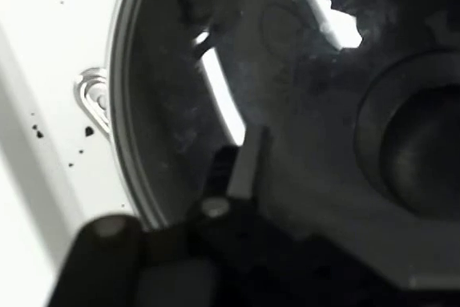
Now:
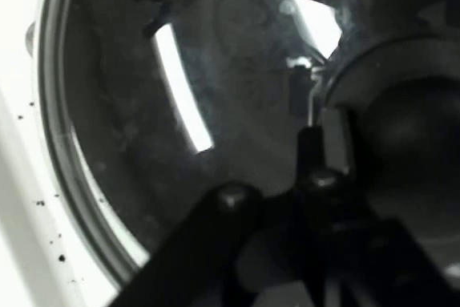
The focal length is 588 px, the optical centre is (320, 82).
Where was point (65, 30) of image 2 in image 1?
[122, 84]
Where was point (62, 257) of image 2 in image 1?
hidden
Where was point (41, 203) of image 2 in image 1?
hidden
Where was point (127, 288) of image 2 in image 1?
on the gripper
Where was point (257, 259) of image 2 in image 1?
on the gripper
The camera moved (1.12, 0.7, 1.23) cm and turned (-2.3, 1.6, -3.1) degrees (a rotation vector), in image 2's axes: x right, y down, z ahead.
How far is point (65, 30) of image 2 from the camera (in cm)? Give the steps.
In image 1: (122, 84)
Lens distortion: small
With the camera's turn undone = (122, 84) rotated by (2.3, -1.6, 3.1) degrees = (104, 49)
Shift in x = 104 - 65 = 39 px
Pixels from centre = 104 - 320 = -216 px
Depth = (focal length * move right - pixels from centre * move ahead) / shift = (588 * 1.12 - (-216) * 1.23) / 39 = (658.56 - (-265.68)) / 39 = 924.24 / 39 = 23.7 cm
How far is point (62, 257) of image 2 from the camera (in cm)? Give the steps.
In image 1: hidden, so can't triangulate
Estimated depth ~ 38.5 cm
